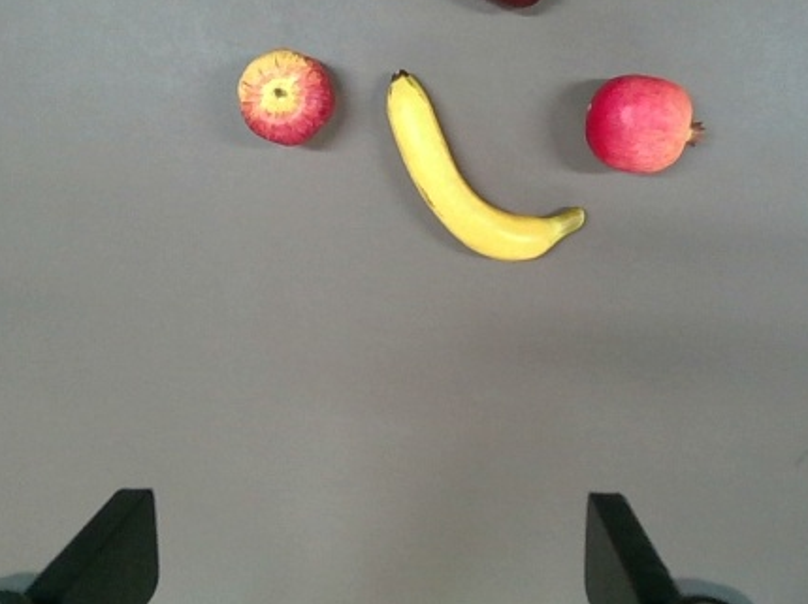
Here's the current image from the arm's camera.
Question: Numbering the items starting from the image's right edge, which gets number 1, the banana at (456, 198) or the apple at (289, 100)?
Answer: the banana

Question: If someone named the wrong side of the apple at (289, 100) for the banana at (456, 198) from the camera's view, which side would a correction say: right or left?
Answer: right

